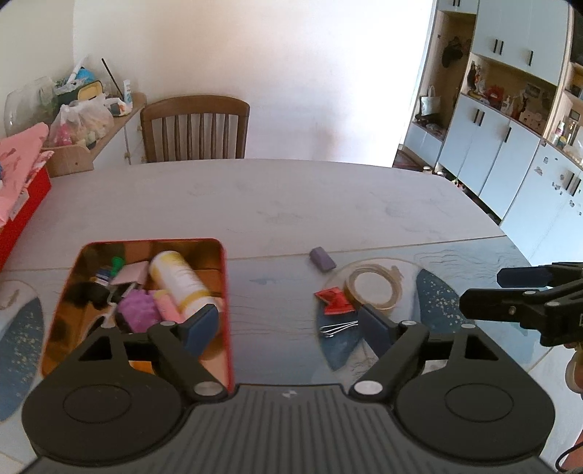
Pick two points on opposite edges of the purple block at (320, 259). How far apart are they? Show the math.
Real span ≈ 4.1 cm
Edge pixels: (312, 248), (330, 271)
Apparent span = √((330 − 312)² + (271 − 248)²) = 29 px
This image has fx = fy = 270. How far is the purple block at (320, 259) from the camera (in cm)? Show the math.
Distance from the camera = focal length × real span ÷ apparent span = 270 × 4.1 ÷ 29 = 38.2 cm
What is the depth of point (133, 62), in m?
0.796
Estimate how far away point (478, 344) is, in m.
0.073
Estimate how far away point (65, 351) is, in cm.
20.1
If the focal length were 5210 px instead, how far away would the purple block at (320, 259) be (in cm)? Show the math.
Distance from the camera = focal length × real span ÷ apparent span = 5210 × 4.1 ÷ 29 = 736.6 cm
